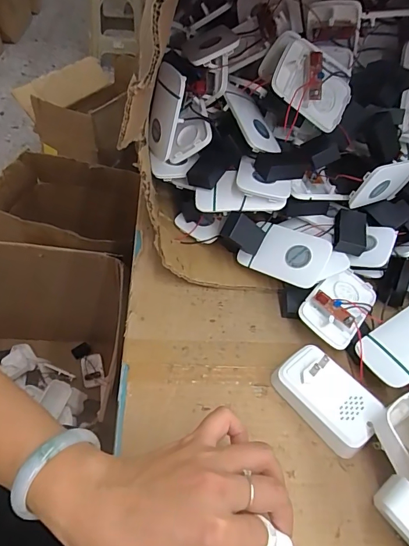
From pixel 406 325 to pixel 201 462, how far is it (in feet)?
0.812

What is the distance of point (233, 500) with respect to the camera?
0.768 feet

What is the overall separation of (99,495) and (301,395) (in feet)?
0.614

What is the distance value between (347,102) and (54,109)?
1.191 meters

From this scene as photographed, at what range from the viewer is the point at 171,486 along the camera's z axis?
235 mm

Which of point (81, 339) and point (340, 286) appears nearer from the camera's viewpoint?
point (340, 286)

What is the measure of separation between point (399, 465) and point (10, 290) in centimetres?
97.5

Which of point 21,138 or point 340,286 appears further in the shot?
point 21,138

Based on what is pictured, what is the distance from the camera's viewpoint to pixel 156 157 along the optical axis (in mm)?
458

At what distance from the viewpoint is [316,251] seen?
0.411m

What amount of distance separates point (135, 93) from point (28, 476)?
265 mm

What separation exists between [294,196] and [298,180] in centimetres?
1.9

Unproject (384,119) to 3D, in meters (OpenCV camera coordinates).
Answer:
(0.196, -0.167, 0.425)

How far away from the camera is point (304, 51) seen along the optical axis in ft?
1.315

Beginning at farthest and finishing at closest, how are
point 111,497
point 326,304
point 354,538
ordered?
point 326,304
point 354,538
point 111,497

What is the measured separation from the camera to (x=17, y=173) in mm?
1117

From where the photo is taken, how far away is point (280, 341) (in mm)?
410

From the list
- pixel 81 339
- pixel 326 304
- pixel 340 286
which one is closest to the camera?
pixel 326 304

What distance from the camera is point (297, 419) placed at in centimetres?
36.0

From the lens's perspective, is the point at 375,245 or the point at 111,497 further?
the point at 375,245

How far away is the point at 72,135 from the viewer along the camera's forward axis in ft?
4.575

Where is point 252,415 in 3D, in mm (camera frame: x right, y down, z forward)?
(43, 127, 361)

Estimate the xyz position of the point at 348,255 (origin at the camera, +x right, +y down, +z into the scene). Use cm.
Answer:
(15.4, -1.9, 42.6)
